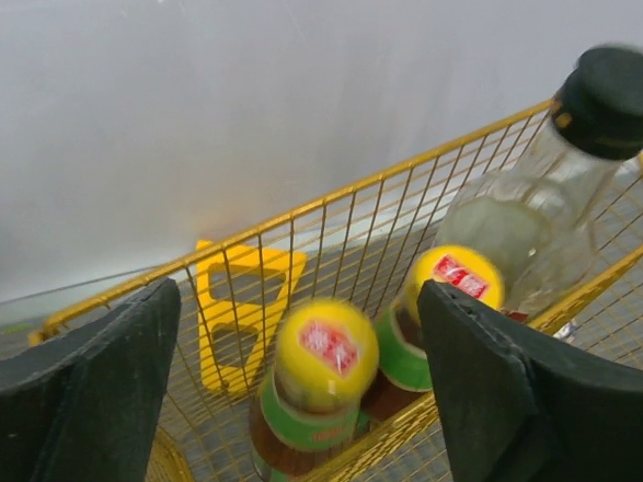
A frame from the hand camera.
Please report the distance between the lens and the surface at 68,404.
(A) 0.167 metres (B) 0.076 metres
(B)

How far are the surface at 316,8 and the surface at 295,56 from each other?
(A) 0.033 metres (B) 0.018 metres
(A)

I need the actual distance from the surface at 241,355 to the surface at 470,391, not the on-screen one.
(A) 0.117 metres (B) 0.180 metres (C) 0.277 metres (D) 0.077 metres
(C)

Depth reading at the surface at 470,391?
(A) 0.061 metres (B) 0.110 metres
(B)

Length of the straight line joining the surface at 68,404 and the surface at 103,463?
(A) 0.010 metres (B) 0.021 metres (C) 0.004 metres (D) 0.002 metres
(B)

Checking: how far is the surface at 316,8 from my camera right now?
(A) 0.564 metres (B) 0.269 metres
(B)

